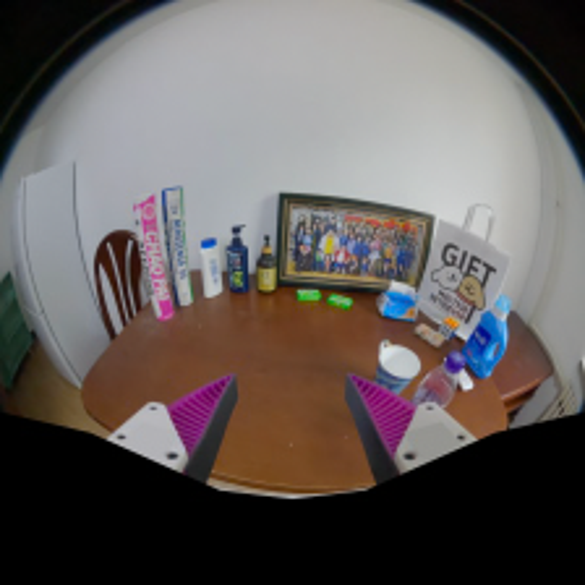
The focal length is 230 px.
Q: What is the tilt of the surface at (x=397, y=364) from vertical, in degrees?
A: 86°.
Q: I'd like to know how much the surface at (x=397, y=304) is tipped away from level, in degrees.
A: 87°.
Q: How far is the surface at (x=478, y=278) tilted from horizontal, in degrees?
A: 89°.
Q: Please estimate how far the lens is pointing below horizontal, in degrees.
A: 31°.
